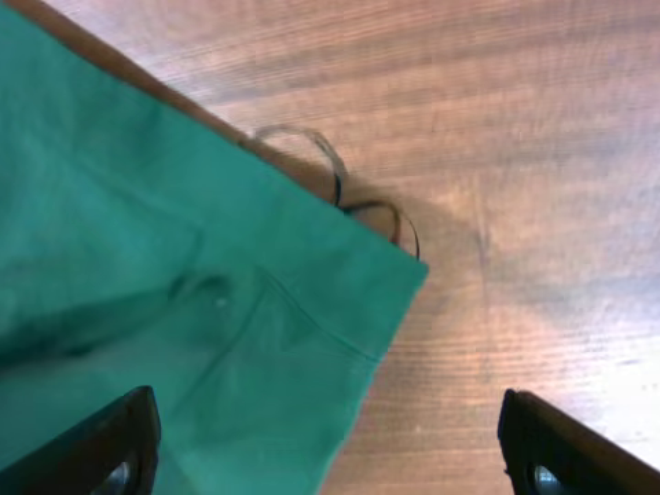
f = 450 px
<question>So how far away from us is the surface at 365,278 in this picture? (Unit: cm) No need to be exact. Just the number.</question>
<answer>18</answer>
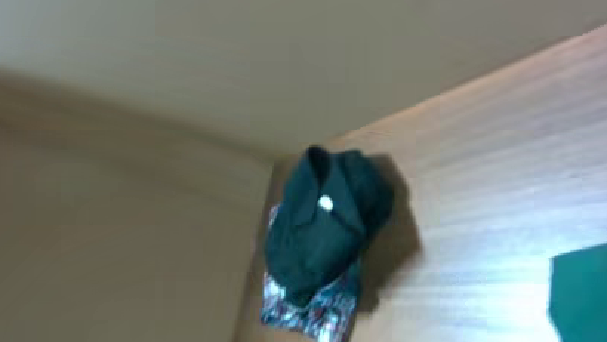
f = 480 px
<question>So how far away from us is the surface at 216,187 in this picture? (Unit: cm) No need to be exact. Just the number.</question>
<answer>97</answer>
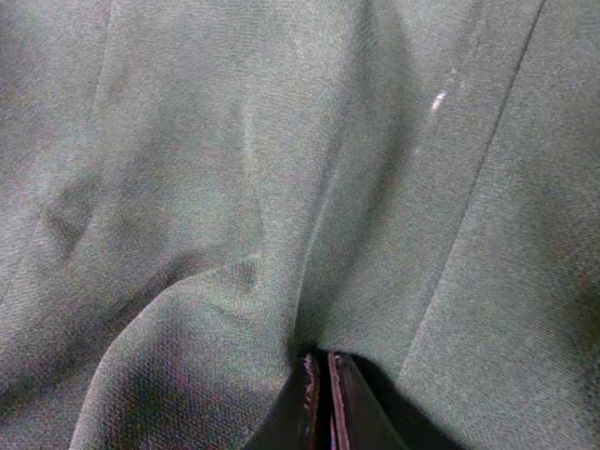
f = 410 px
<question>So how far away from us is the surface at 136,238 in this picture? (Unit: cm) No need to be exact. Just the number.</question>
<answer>12</answer>
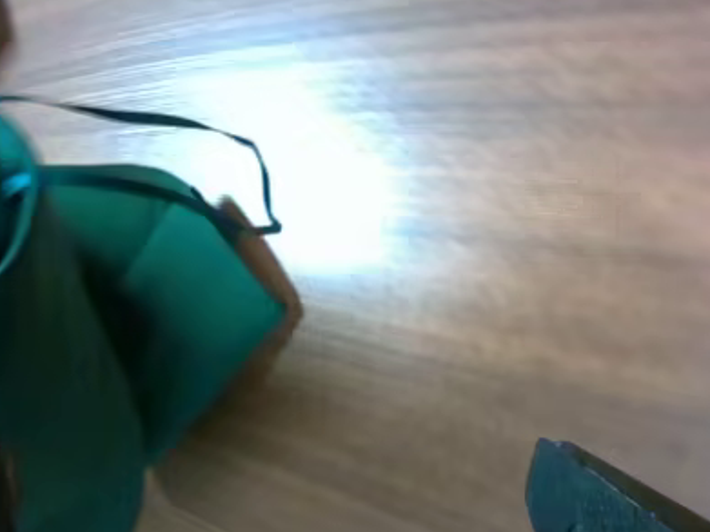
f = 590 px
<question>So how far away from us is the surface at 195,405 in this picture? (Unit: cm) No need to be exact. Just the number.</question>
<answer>33</answer>
